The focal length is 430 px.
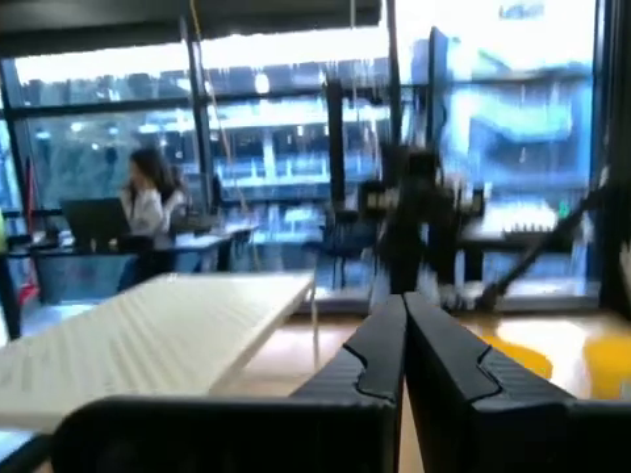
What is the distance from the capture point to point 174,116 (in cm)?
340.5

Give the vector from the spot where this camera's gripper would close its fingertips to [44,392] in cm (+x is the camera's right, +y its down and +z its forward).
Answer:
(-20.3, 8.5, 19.6)

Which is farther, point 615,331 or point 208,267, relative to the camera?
point 208,267

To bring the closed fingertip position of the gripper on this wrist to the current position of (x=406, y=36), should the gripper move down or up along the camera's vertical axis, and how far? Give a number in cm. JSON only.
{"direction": "up", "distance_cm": 143.5}

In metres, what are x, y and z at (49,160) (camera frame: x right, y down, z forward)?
(-2.089, -0.597, 3.585)

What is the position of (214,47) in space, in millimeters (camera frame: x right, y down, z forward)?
(-738, -1405, 3266)

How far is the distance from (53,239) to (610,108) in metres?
2.48

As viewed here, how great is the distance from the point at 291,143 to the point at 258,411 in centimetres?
335.9

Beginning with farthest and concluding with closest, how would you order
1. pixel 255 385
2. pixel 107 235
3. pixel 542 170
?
pixel 542 170
pixel 107 235
pixel 255 385

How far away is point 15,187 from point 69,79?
0.95m

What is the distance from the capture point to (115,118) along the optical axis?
3477 millimetres

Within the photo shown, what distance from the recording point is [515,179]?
3045mm

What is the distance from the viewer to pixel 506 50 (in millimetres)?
2896

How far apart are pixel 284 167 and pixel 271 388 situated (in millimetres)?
2880

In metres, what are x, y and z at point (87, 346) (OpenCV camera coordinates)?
(-0.192, 0.093, 0.379)

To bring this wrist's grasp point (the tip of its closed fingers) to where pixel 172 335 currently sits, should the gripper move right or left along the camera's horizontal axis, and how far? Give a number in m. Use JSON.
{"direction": "left", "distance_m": 0.145}

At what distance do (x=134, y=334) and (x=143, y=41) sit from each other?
3441 mm

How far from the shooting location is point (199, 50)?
10.787 feet

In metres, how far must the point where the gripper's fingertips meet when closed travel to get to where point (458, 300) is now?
0.71

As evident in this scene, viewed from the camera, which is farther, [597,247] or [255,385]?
[597,247]

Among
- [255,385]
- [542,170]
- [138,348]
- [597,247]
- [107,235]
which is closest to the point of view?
[138,348]

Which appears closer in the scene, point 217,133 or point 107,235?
point 107,235

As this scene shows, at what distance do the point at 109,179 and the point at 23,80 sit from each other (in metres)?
0.98

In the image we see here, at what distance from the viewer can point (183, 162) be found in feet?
11.33

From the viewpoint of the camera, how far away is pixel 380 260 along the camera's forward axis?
76.7 cm

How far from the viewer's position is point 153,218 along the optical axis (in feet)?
7.60

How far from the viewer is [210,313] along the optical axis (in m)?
0.44
